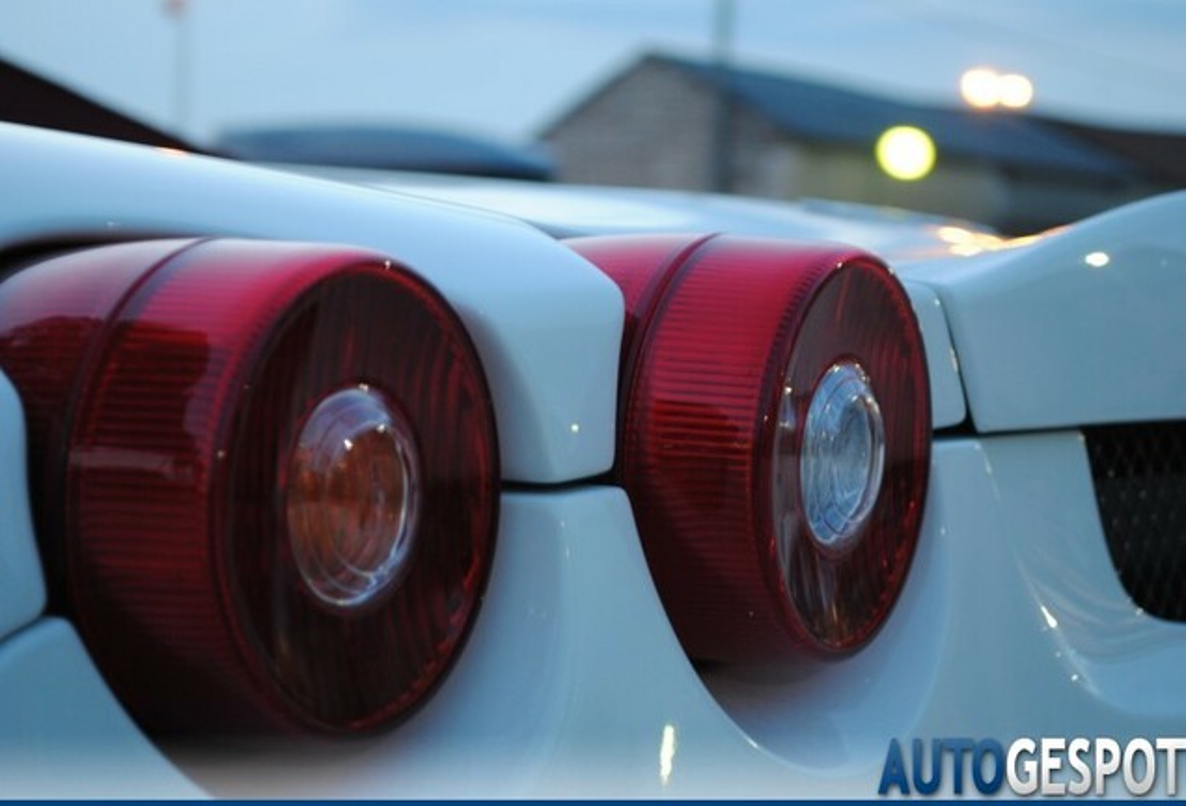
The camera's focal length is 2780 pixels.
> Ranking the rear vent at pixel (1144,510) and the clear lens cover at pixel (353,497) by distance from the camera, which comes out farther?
The rear vent.
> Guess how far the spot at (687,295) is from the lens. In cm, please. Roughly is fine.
105 centimeters.
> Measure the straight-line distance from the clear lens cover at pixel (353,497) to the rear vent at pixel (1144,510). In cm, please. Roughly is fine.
38 centimeters.
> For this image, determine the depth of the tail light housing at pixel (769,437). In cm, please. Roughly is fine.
103 centimeters.
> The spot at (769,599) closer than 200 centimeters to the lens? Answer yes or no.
Yes.
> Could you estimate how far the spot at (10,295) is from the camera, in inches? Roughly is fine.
38 inches.
